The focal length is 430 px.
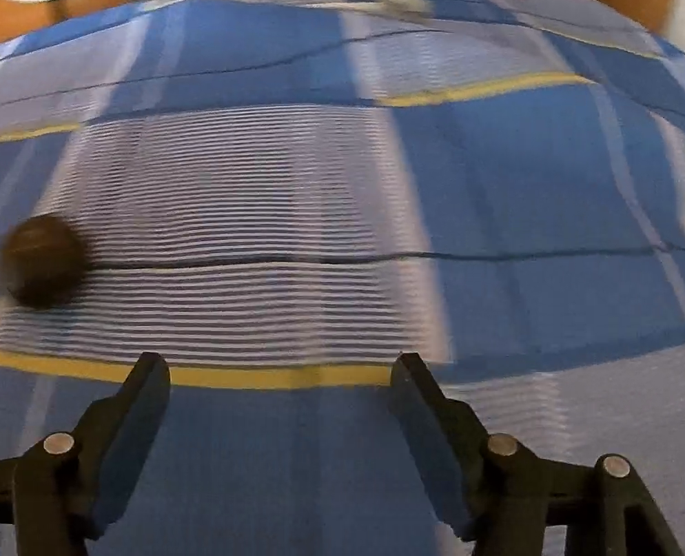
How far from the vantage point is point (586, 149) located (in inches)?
7.68

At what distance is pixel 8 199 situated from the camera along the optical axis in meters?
0.175

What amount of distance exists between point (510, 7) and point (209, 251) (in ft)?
1.247

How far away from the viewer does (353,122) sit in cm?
20.9

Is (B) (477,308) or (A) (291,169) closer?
(B) (477,308)

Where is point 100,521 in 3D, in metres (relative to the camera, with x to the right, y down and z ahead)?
(-0.040, 0.045, 0.057)

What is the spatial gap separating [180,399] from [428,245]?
107 mm

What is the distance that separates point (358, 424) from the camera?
12.3 cm

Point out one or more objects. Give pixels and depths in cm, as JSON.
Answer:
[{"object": "dark round fruit", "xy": [39, 260], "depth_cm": 12.9}]

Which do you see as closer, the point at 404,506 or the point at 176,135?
the point at 404,506

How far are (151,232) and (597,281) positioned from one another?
0.191 metres

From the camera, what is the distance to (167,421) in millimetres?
119

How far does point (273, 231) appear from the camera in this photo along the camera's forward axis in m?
0.166

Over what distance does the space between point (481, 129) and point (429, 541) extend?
191 mm

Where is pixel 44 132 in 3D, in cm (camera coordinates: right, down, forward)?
(-18.6, -9.1, 20.8)

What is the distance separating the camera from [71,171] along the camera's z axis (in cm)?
18.8

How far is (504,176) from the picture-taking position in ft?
0.627

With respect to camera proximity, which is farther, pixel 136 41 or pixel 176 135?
pixel 136 41
